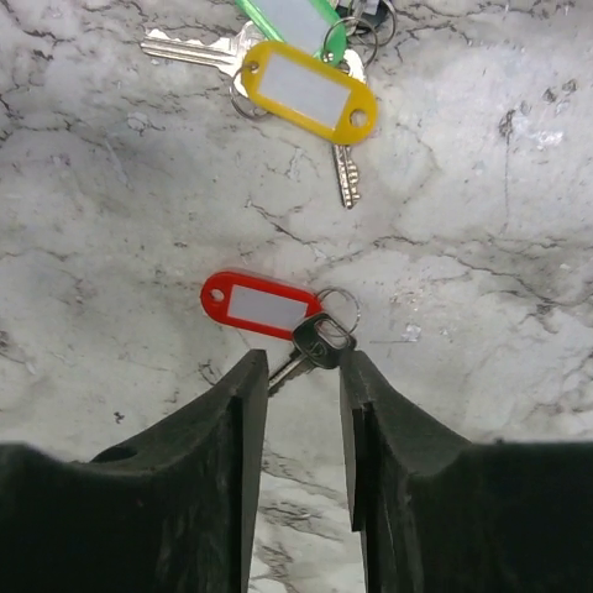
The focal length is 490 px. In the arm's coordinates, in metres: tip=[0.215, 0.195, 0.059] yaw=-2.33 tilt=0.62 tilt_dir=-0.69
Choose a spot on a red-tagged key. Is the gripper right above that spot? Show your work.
Red-tagged key: pixel (242, 299)
Spot straight below the gripper: (312, 316)
Gap right in the picture ≈ -0.027 m
Gap up in the picture ≈ 0.007 m
Picture right, in the arm's axes = (cos(yaw), sin(yaw)) = (cos(-2.33), sin(-2.33)) = (-0.688, -0.725)
Picture up, in the arm's axes = (-sin(yaw), cos(yaw)) = (0.725, -0.688)
Move = gap right · picture right + gap up · picture up = -0.027 · (-0.688, -0.725) + 0.007 · (0.725, -0.688) = (0.024, 0.015) m
Target = tip + move = (0.215, 0.195) + (0.024, 0.015) = (0.239, 0.210) m
Distance to move = √(0.024² + 0.015²) = 0.028 m
Lined up (within 0.02 m)? 0.028 ≥ 0.02, so no
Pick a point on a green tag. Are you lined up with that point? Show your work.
Green tag: pixel (300, 24)
Spot straight below the gripper: (312, 316)
Gap right in the picture ≈ -0.002 m
Gap up in the picture ≈ 0.103 m
Picture right, in the arm's axes = (cos(yaw), sin(yaw)) = (cos(-2.33), sin(-2.33)) = (-0.688, -0.725)
Picture up, in the arm's axes = (-sin(yaw), cos(yaw)) = (0.725, -0.688)
Move = gap right · picture right + gap up · picture up = -0.002 · (-0.688, -0.725) + 0.103 · (0.725, -0.688) = (0.076, -0.069) m
Target = tip + move = (0.215, 0.195) + (0.076, -0.069) = (0.291, 0.126) m
Distance to move = √(0.076² + (-0.069)²) = 0.103 m
Lined up (within 0.02 m)? 0.103 ≥ 0.02, so no
